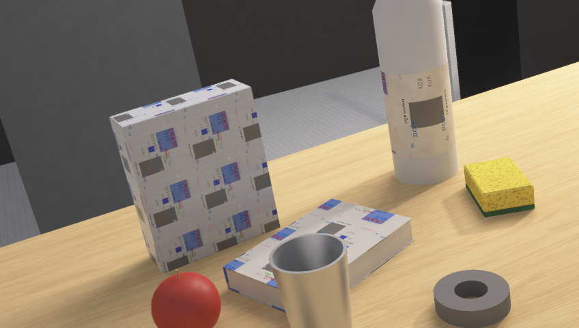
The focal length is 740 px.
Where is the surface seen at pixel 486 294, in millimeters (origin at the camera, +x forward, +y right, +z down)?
(696, 186, 123)

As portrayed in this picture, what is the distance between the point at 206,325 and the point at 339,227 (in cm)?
20.7

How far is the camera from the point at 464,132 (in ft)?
3.712

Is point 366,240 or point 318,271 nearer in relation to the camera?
point 318,271

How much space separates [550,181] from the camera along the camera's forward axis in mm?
927

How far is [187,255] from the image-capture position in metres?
0.896

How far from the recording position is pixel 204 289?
72.9 cm

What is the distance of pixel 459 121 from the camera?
1.175 meters

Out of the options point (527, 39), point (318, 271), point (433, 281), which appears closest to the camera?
point (318, 271)

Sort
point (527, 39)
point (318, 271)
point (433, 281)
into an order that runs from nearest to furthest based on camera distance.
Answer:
point (318, 271) < point (433, 281) < point (527, 39)

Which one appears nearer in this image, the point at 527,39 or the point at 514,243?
the point at 514,243

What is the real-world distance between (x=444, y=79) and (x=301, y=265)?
387mm

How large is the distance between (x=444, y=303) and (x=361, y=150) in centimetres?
47.1

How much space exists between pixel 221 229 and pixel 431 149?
294 mm

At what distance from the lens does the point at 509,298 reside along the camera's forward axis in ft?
2.279

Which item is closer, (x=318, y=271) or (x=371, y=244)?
(x=318, y=271)

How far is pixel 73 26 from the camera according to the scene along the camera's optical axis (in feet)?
8.488

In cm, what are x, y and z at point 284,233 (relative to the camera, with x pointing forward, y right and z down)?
(86.5, -0.6, 8.2)

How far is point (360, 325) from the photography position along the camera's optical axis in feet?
2.358

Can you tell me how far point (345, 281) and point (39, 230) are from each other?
234.0 centimetres

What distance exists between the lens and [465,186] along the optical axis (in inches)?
37.50

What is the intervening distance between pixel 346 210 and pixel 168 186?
0.215 metres

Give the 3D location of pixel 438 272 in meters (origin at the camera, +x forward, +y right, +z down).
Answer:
(0.781, 0.158, 0.115)
